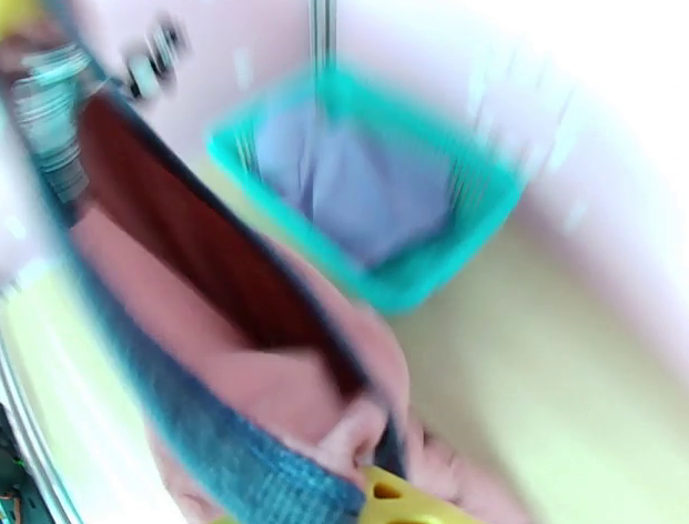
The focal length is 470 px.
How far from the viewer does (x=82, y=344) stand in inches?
20.58

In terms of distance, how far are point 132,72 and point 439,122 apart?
0.433 meters

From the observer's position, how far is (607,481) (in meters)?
0.446

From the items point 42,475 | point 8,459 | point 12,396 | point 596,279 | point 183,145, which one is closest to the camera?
point 8,459

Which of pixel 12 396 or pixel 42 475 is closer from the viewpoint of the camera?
pixel 42 475

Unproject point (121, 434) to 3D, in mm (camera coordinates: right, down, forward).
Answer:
(-257, 200, 467)

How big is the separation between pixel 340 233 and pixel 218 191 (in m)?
0.204

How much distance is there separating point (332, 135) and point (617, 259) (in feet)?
1.391

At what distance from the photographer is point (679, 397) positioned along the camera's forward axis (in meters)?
0.496

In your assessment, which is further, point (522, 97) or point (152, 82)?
point (152, 82)

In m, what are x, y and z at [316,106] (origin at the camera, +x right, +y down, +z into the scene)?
(-0.039, -0.220, 0.636)

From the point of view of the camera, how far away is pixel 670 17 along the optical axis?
31.2cm

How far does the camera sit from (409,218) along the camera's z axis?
1.957 feet

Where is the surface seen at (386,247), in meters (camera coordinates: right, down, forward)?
(0.052, -0.018, 0.577)

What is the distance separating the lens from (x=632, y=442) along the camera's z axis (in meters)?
0.470

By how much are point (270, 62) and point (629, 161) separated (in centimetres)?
57.3

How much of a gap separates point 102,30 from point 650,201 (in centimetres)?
71.6

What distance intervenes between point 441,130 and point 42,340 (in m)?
0.607

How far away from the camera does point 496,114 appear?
1.919 feet

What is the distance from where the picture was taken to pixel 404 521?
6.9cm

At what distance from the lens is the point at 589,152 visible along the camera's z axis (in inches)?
19.57

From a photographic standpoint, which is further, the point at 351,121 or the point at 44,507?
the point at 351,121

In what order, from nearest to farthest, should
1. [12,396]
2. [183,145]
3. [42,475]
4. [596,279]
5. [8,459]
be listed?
1. [8,459]
2. [42,475]
3. [12,396]
4. [596,279]
5. [183,145]
